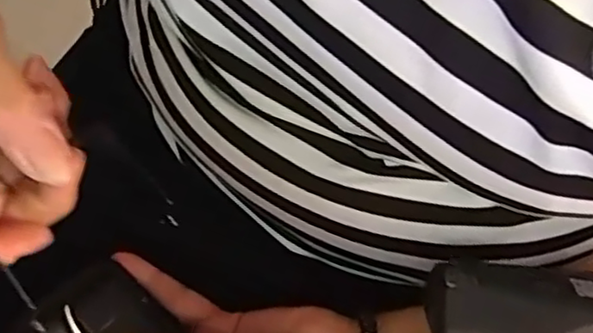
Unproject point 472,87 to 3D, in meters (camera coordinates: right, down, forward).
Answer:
(0.044, -0.020, 0.167)

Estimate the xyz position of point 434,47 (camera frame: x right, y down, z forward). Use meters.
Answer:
(0.035, -0.030, 0.168)

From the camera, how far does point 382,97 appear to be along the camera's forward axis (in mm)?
186

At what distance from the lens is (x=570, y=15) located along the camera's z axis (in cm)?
15.0

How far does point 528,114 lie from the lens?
163 millimetres

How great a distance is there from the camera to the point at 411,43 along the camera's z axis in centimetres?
17.0

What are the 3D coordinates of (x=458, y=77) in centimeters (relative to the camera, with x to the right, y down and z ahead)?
(4.0, -2.2, 16.8)

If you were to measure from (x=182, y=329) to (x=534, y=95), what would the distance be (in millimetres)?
213

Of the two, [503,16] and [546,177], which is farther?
[546,177]

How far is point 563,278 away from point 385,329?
76 millimetres

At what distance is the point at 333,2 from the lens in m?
0.176

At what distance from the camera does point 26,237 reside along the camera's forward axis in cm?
23.5

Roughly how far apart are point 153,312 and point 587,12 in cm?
23.6

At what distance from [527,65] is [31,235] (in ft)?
0.581

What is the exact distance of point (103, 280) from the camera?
298mm

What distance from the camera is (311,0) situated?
0.179 metres

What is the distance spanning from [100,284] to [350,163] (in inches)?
4.97

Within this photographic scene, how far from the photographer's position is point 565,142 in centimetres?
16.2
